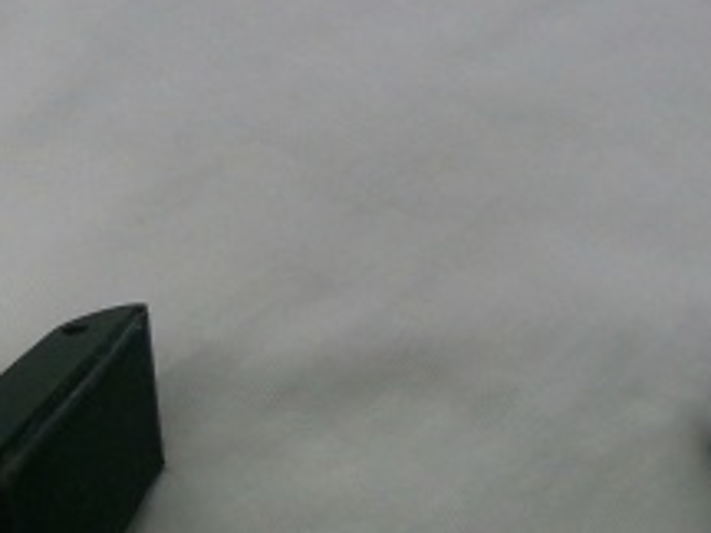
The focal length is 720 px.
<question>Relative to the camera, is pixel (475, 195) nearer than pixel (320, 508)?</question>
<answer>no</answer>
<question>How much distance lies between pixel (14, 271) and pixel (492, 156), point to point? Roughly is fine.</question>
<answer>about 0.08 m</answer>
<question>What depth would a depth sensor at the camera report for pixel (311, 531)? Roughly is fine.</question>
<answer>about 0.09 m</answer>
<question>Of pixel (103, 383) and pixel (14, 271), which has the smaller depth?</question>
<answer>pixel (103, 383)</answer>
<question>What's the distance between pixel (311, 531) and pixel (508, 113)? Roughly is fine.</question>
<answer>about 0.08 m</answer>
